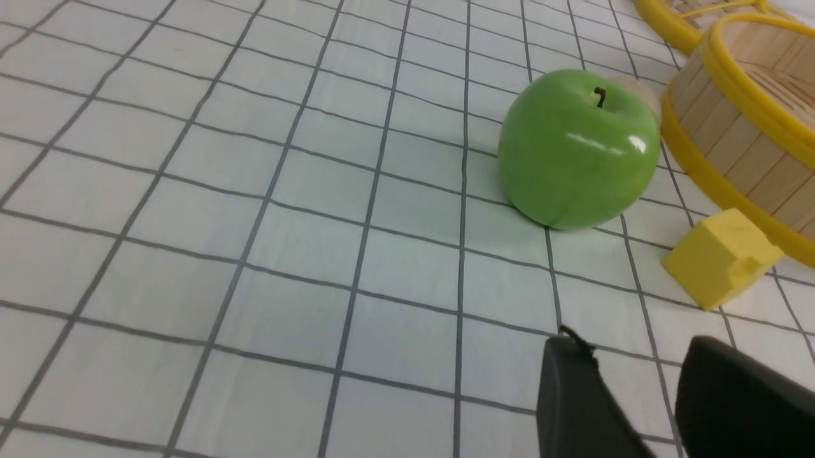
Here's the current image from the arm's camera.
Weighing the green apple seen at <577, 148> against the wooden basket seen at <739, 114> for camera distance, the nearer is the green apple.
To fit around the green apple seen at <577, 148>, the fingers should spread 8cm.
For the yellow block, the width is 5cm.
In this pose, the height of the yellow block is 4cm.
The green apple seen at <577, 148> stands 7cm high.
